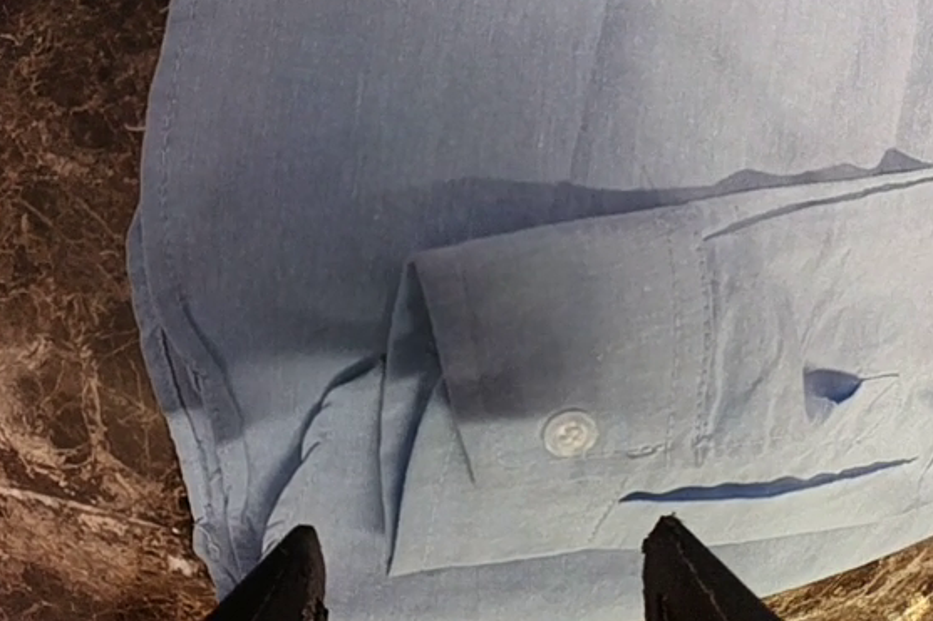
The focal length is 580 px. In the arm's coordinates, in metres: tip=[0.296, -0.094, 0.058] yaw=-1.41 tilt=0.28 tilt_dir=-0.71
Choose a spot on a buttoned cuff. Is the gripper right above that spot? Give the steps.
Buttoned cuff: pixel (568, 431)
Going straight down, the gripper lands at: (454, 455)
Offset right in the picture: about 0.026 m
Offset up in the picture: about 0.003 m
Picture right, in the arm's axes = (cos(yaw), sin(yaw)) = (cos(-1.41), sin(-1.41)) = (0.160, -0.987)
Picture up, in the arm's axes = (-sin(yaw), cos(yaw)) = (0.987, 0.160)
Move = offset right * picture right + offset up * picture up = 0.026 * (0.160, -0.987) + 0.003 * (0.987, 0.160) = (0.007, -0.025) m
New position = tip + move = (0.296, -0.094) + (0.007, -0.025) = (0.303, -0.119) m
Length of the move = sqrt(0.007^2 + (-0.025)^2) = 0.026 m
Lined up (within 0.02 m)? 0.026 >= 0.02, so no
